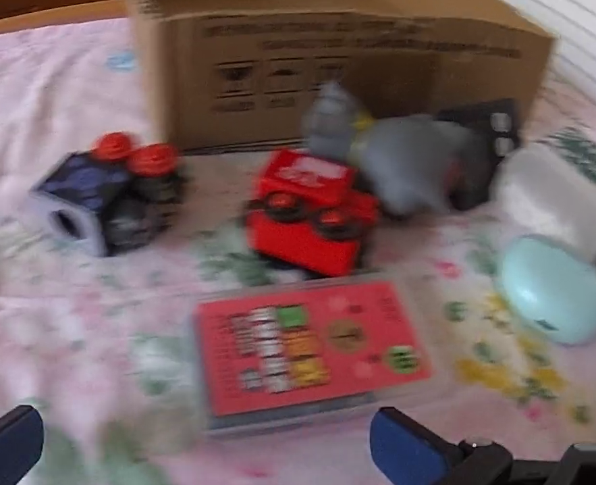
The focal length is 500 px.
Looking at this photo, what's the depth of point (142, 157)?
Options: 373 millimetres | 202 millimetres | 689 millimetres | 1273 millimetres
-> 202 millimetres
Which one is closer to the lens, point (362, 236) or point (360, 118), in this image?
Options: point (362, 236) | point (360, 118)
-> point (362, 236)
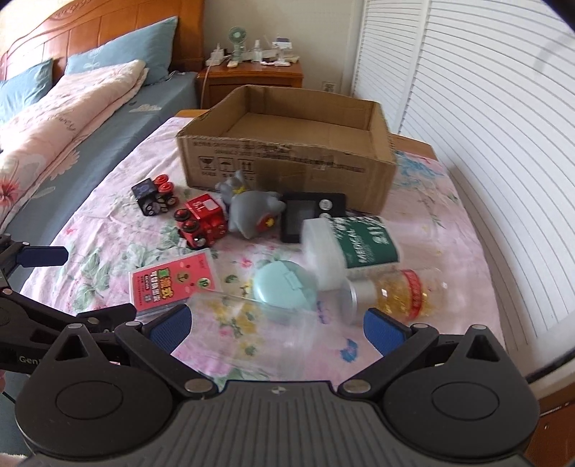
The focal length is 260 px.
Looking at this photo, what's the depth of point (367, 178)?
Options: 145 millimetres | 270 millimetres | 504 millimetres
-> 270 millimetres
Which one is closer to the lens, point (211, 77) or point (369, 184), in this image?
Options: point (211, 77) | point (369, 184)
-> point (369, 184)
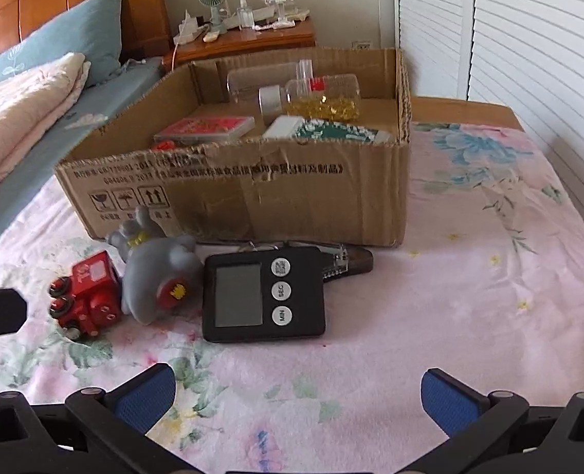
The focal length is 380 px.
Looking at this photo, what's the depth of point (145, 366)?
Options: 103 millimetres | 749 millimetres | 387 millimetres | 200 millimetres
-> 200 millimetres
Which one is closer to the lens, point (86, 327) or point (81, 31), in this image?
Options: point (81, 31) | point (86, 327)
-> point (86, 327)
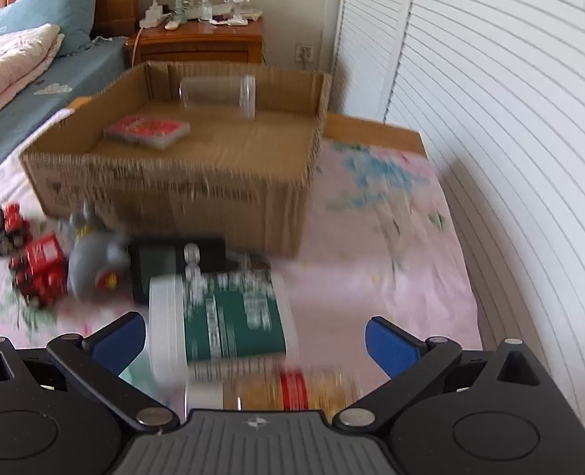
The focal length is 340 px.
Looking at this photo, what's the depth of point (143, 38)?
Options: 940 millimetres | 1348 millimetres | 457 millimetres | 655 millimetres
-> 940 millimetres
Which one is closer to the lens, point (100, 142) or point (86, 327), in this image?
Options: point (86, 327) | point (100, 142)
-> point (86, 327)
